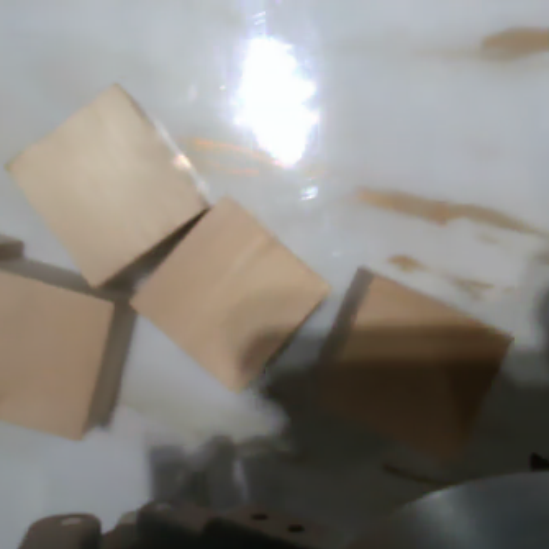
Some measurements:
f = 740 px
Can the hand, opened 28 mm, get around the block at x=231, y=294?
nope
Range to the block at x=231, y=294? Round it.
Estimated at 25 cm.
